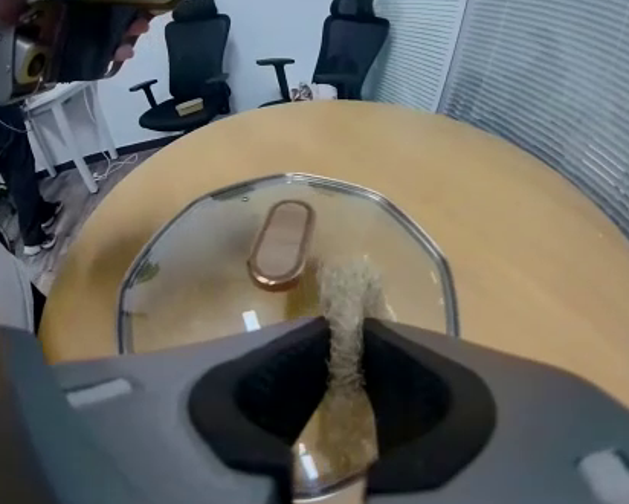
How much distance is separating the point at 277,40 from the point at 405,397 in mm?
2090

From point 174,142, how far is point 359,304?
0.448 metres

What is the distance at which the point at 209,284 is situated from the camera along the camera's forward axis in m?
0.210

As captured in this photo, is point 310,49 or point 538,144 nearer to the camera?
point 538,144

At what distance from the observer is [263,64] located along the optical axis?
3.641 ft

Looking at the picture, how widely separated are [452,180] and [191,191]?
1.317 ft

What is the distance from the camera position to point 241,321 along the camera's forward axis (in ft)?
0.627

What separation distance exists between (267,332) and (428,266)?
18.8 cm

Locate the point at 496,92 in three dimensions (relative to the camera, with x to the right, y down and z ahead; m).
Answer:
(0.607, -0.518, 0.506)

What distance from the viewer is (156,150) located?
5.766 ft

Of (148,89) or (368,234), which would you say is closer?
(368,234)

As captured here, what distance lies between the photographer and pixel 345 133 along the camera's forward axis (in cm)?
41.6

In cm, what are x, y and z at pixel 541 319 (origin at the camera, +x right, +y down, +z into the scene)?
(23.8, 8.8, 18.1)

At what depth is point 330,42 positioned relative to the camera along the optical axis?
1.104m

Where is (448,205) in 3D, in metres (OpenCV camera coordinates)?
(0.189, -0.061, 0.289)

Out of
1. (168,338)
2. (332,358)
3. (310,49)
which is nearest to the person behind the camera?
(332,358)

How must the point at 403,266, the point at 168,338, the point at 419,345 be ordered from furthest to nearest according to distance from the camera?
the point at 403,266
the point at 168,338
the point at 419,345

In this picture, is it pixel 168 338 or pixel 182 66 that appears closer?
pixel 168 338

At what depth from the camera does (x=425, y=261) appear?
226 millimetres

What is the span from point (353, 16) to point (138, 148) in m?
2.084

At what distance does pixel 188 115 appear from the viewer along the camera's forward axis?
3.939ft

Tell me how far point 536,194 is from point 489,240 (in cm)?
24.3

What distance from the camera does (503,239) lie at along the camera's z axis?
0.252 meters
